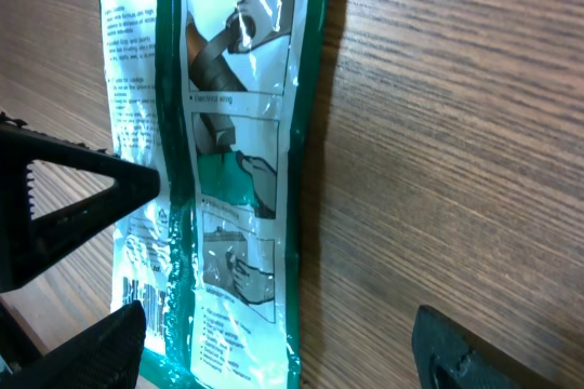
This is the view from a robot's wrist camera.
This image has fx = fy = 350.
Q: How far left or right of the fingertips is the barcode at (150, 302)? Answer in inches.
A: 3.0 in left
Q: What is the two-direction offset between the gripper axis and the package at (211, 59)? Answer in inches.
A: 1.1 in left / 2.4 in up
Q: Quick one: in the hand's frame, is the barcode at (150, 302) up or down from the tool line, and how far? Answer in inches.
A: 2.9 in down
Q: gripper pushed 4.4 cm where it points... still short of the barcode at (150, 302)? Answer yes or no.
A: Yes
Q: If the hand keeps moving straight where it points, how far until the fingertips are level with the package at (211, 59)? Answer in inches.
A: 3.3 in
